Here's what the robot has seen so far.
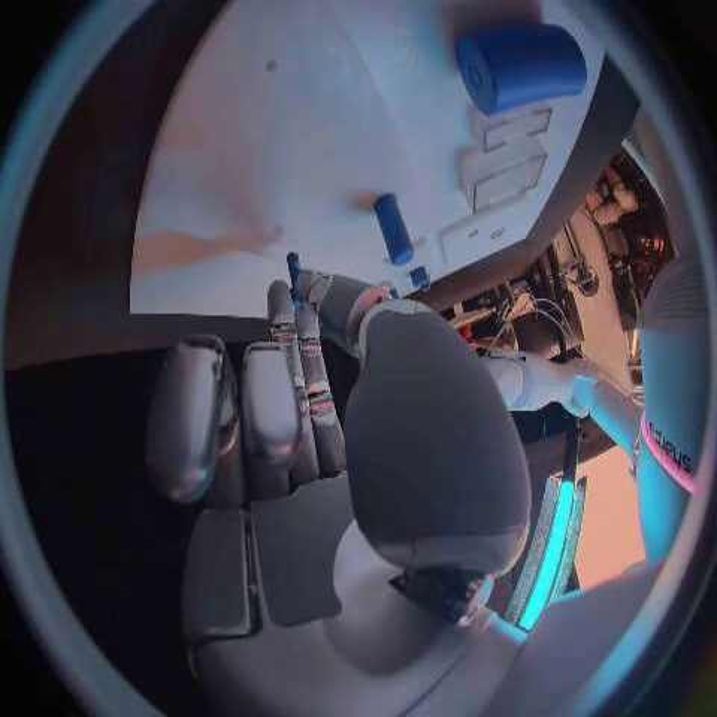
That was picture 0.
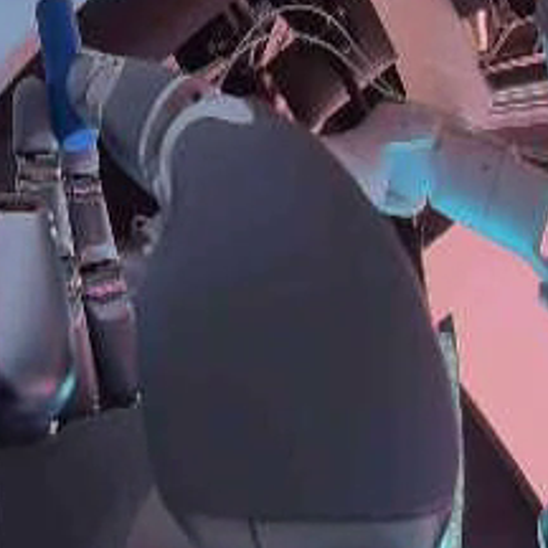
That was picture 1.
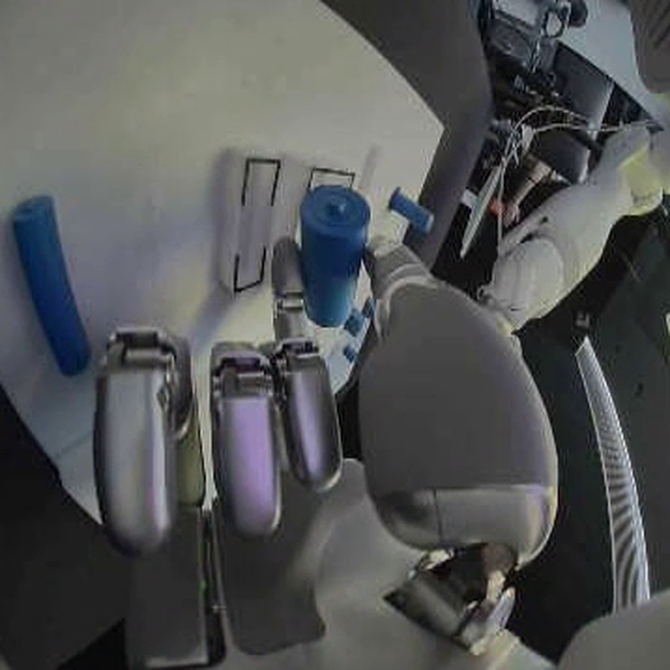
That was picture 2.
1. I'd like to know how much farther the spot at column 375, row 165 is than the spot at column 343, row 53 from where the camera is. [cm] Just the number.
8.1
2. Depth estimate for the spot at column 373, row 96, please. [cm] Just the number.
14.0
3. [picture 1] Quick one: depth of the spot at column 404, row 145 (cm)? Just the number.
48.8
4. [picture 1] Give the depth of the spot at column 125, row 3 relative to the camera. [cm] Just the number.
23.9
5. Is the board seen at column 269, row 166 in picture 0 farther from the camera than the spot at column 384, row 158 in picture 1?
No
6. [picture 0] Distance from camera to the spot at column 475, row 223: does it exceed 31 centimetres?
No
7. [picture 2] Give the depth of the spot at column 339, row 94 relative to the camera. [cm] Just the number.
11.9
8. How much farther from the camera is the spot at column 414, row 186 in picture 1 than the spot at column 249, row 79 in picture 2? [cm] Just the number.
42.9
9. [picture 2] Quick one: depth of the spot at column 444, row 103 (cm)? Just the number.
22.8
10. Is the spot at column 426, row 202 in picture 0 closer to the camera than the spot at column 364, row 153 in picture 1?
Yes
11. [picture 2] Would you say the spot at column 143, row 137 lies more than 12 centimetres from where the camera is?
No
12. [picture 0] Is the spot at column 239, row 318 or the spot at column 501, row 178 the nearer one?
spot at column 501, row 178
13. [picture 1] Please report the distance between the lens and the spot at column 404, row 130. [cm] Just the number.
48.9
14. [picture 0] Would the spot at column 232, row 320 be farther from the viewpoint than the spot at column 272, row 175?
Yes
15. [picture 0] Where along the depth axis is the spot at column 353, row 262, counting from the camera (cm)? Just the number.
20.9
